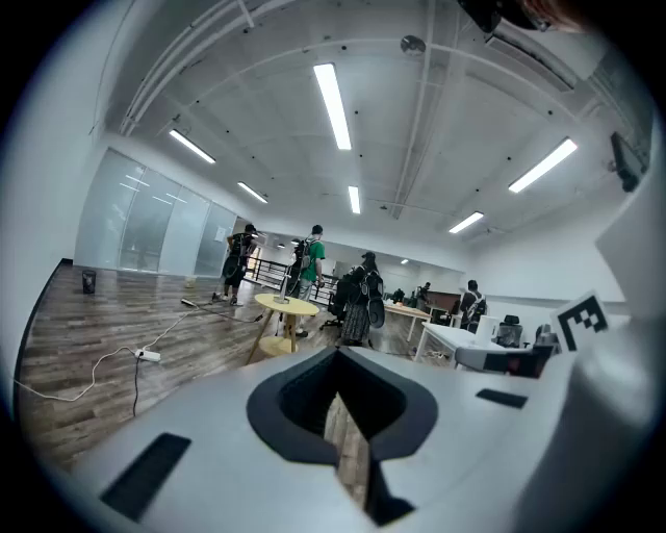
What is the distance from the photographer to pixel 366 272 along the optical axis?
230.6 centimetres

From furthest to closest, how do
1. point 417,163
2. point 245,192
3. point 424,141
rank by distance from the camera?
1. point 245,192
2. point 417,163
3. point 424,141

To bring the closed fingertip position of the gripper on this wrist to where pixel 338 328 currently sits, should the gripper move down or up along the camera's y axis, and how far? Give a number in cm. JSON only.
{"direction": "down", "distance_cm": 123.3}

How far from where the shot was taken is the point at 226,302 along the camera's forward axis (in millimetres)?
2823

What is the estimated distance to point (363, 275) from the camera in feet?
7.539

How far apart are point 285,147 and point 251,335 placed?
407.6cm

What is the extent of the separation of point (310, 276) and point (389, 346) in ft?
6.469

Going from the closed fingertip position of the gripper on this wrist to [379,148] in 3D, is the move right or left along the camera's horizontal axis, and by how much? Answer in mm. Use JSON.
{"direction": "right", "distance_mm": 849}

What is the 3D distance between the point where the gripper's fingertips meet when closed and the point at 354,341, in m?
2.696

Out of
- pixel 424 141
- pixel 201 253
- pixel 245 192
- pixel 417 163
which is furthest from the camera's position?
pixel 245 192

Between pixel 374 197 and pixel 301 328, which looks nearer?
pixel 301 328

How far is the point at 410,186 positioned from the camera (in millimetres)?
3097

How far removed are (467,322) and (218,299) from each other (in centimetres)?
500.5

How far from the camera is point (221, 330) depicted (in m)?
1.727

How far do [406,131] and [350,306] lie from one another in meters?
3.056

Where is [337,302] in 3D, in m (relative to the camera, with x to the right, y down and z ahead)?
(0.036, 0.645, 2.775)

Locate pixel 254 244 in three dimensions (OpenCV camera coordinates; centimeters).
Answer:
(-161.9, -44.8, 291.7)

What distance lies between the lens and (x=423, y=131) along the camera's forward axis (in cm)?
189.7

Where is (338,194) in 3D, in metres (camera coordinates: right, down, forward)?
(0.097, -2.310, 4.747)

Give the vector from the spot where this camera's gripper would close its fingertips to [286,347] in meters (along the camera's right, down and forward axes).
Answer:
(-0.509, 0.773, 1.359)

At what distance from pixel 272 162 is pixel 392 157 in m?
3.301

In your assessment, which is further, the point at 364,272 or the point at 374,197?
the point at 374,197

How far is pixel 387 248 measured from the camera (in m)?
4.821

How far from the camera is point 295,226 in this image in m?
5.511

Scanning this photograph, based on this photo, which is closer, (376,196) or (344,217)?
(376,196)

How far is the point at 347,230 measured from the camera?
5.117 metres

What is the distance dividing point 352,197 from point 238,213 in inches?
173.34
